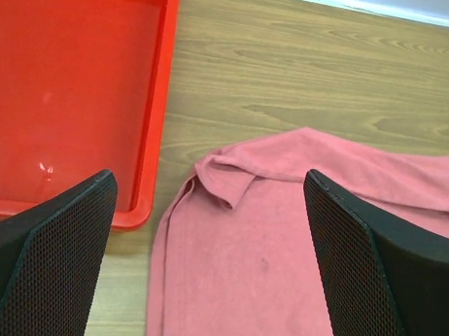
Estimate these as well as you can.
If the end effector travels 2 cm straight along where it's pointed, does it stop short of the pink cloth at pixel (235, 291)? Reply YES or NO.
YES
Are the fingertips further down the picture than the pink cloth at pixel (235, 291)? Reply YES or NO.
NO
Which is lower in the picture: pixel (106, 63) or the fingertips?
the fingertips
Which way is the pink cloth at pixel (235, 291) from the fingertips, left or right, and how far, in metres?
0.02 m to the right
